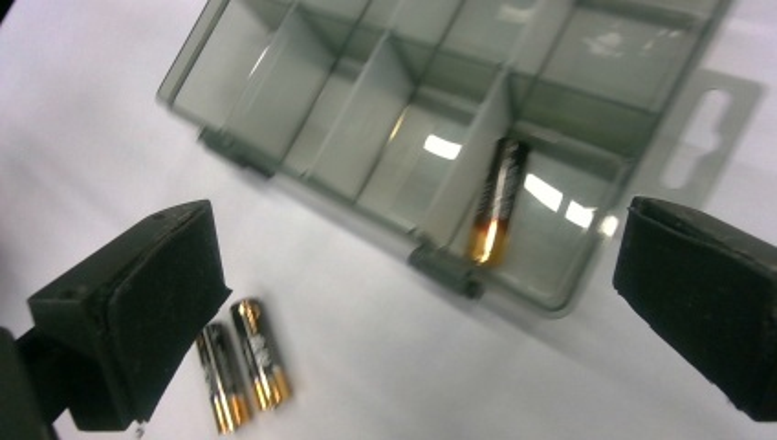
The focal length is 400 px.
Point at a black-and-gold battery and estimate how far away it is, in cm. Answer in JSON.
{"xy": [257, 343], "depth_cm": 17.6}
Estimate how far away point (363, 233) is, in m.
0.182
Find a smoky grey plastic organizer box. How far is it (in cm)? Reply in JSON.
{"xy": [360, 96], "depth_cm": 15.2}
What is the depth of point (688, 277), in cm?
6.9
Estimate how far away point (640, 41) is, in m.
0.156
